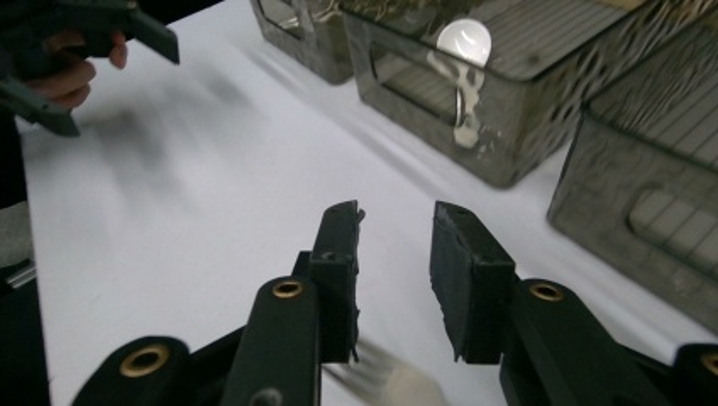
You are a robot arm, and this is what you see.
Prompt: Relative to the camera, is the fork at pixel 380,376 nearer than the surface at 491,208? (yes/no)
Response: Yes

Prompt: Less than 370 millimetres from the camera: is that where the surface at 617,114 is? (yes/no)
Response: Yes

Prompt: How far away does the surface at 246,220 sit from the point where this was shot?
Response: Looks like 244 millimetres.

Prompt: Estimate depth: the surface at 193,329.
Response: Roughly 201 millimetres from the viewpoint.

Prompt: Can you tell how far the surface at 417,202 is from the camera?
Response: It's 227 millimetres away.

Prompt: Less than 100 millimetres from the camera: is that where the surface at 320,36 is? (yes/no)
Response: No

